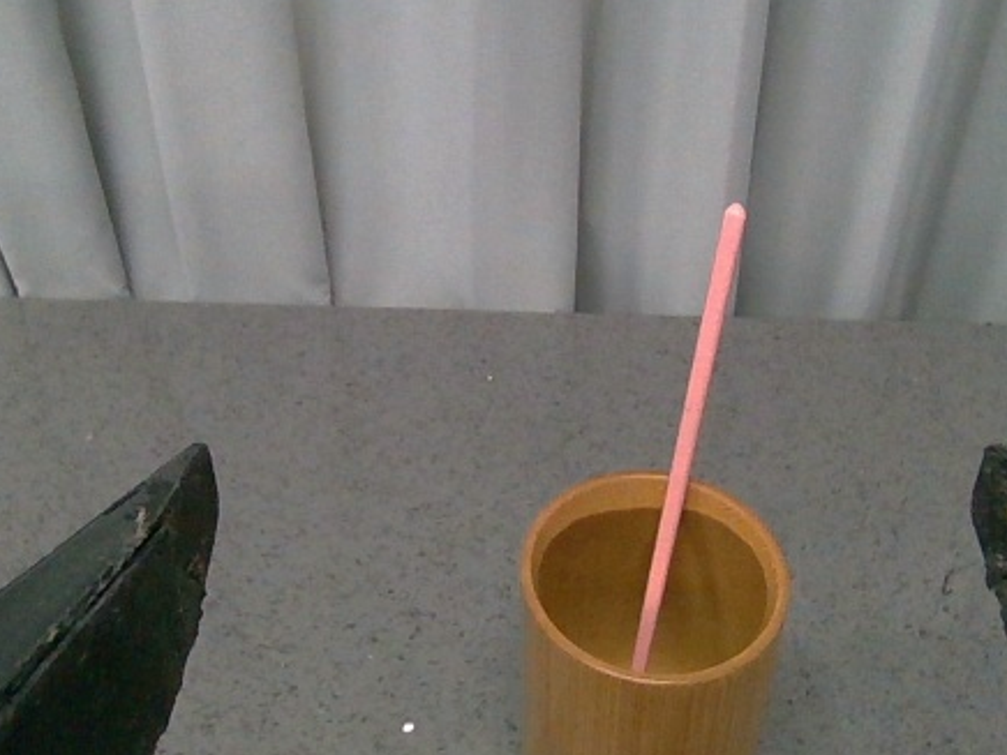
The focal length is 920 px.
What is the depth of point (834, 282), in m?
0.651
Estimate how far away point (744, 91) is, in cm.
55.3
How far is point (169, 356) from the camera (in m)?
0.589
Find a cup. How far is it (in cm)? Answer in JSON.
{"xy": [668, 735], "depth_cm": 26.4}
